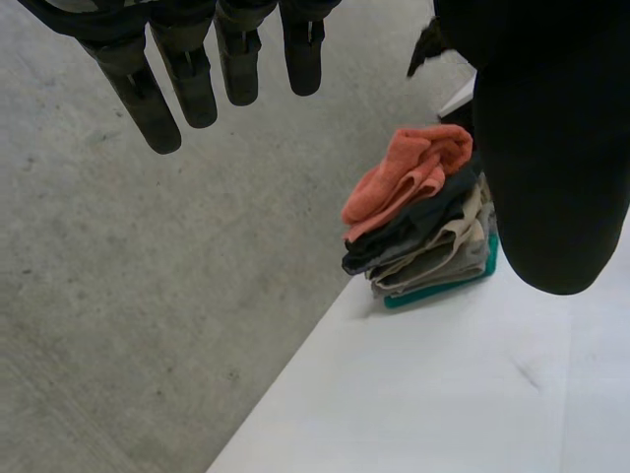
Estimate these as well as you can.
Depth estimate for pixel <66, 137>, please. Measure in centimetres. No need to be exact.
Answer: about 66cm
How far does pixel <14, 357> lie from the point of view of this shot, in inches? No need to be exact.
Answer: about 21in
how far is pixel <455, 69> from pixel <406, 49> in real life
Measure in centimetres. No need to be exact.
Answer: about 48cm
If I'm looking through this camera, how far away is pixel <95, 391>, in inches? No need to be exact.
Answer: about 23in
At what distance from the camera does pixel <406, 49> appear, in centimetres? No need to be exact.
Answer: about 168cm
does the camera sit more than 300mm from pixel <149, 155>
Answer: yep
